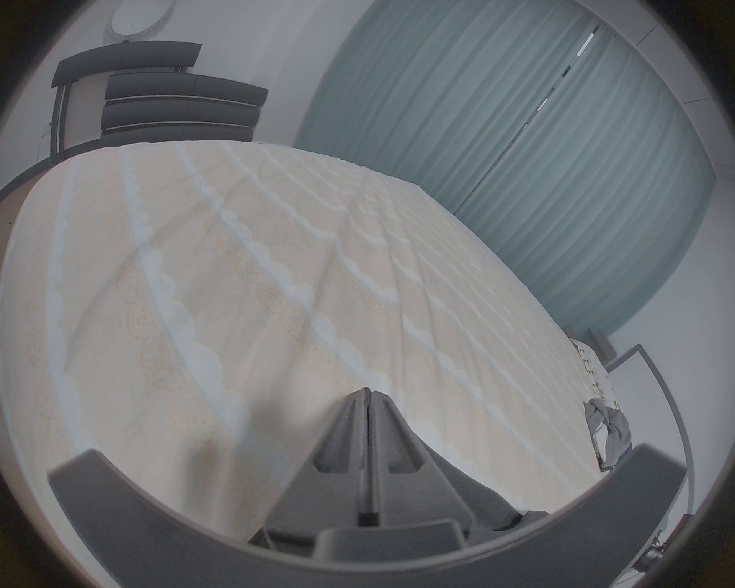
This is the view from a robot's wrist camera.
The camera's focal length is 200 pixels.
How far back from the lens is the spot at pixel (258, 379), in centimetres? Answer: 9.3 cm, roughly.
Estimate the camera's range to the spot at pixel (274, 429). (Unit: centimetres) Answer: I'd estimate 8.1 cm.
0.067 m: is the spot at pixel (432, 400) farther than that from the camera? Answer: Yes.
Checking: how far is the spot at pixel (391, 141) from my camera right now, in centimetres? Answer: The spot at pixel (391, 141) sits about 129.6 cm away.
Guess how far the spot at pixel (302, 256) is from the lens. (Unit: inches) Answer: Close to 6.7 in.
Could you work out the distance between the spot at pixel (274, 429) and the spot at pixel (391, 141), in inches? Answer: About 69.2 in apart.
